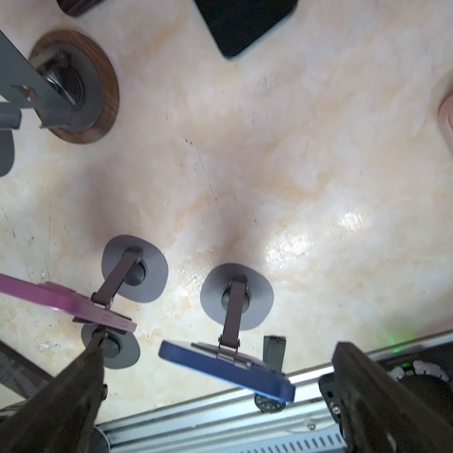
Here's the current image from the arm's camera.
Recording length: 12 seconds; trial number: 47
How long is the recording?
The recording is 12 seconds long.
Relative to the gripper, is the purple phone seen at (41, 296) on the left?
yes
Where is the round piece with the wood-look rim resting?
It is resting on the marbled table surface, near the upper left of the view.
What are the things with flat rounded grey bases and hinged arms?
Phone stands
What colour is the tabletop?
The tabletop is a creamy beige with a marbled look.
